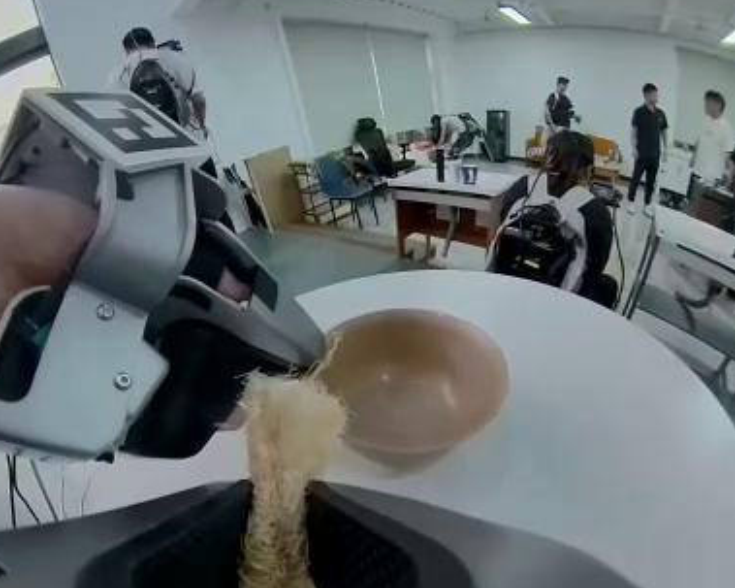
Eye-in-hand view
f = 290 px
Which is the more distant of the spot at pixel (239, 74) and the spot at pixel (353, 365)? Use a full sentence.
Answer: Comparing the spot at pixel (239, 74) with the spot at pixel (353, 365), the object at greater depth is the spot at pixel (239, 74).
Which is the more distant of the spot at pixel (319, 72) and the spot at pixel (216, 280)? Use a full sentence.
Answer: Comparing the spot at pixel (319, 72) with the spot at pixel (216, 280), the object at greater depth is the spot at pixel (319, 72).
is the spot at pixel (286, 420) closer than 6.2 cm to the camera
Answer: no
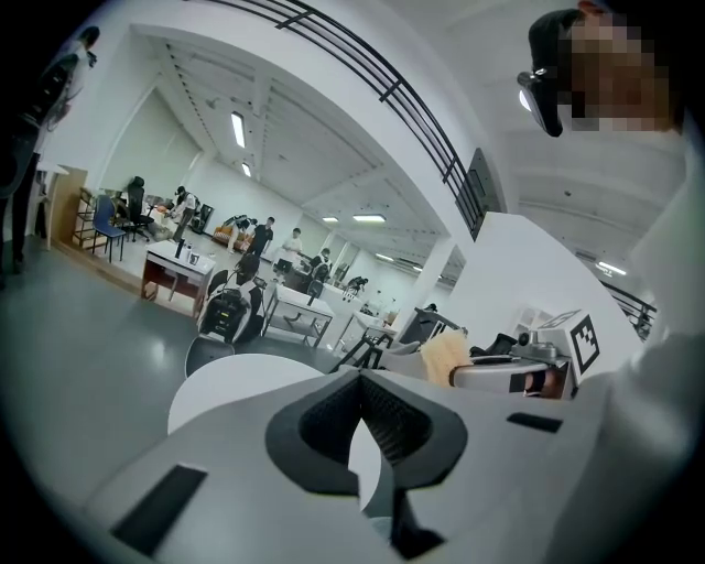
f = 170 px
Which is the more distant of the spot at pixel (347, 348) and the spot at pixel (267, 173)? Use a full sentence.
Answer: Comparing the spot at pixel (347, 348) with the spot at pixel (267, 173), the object at greater depth is the spot at pixel (267, 173).
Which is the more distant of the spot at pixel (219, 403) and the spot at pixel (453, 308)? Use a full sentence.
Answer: Comparing the spot at pixel (219, 403) with the spot at pixel (453, 308), the object at greater depth is the spot at pixel (453, 308).
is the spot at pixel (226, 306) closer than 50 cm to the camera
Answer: no
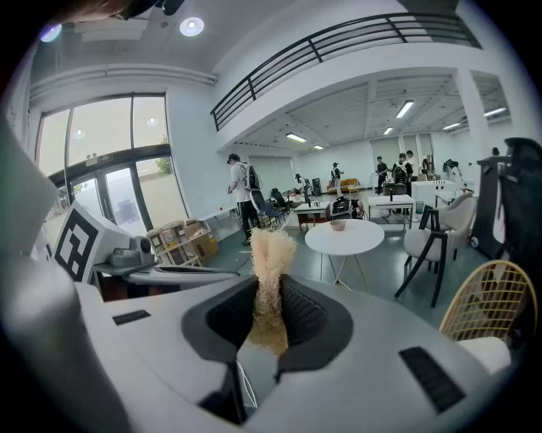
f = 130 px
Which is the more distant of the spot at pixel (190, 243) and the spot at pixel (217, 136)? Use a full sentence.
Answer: Comparing the spot at pixel (190, 243) with the spot at pixel (217, 136), the object at greater depth is the spot at pixel (217, 136).
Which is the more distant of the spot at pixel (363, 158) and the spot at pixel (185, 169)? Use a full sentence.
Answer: Comparing the spot at pixel (363, 158) with the spot at pixel (185, 169), the object at greater depth is the spot at pixel (363, 158).
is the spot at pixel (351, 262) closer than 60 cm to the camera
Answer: no
